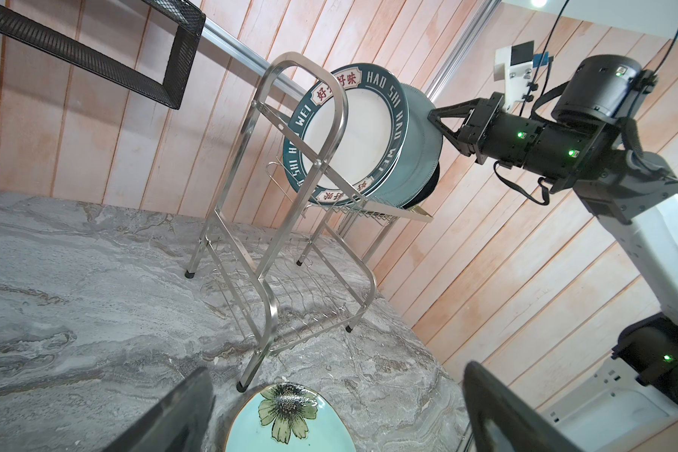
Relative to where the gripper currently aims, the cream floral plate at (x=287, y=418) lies seven centimetres to the left and thirty-one centimetres down.
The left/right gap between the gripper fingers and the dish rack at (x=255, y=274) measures twelve centimetres to the left.
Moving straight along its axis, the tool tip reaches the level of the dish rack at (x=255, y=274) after twenty-three centimetres.
